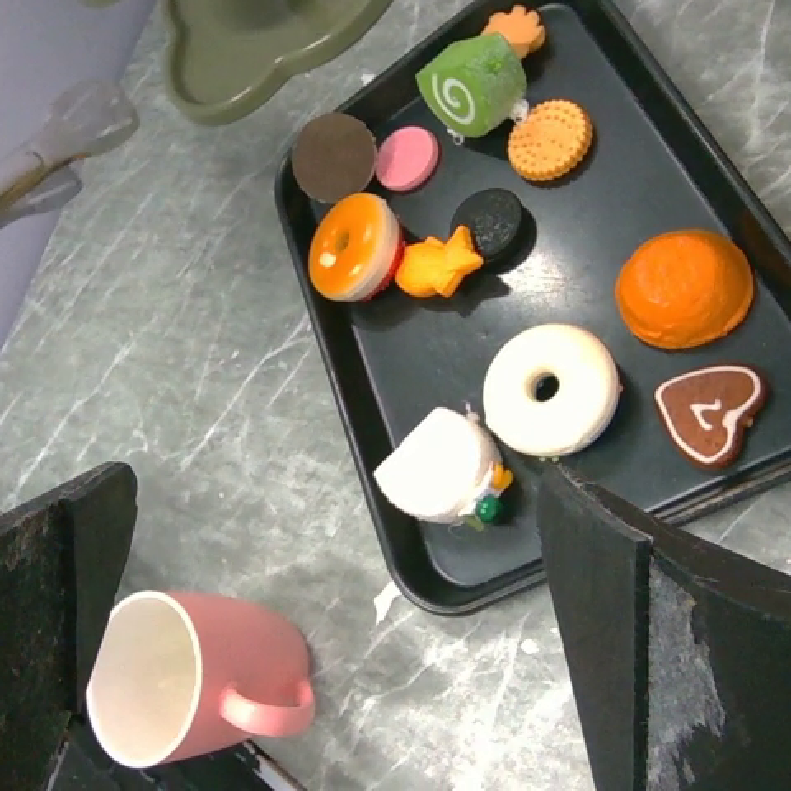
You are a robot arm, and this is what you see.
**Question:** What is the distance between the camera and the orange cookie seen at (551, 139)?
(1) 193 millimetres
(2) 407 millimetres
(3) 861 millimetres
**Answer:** 2

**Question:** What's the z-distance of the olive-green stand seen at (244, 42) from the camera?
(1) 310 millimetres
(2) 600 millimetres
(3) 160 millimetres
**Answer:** 2

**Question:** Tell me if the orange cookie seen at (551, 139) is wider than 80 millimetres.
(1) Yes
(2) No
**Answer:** 2

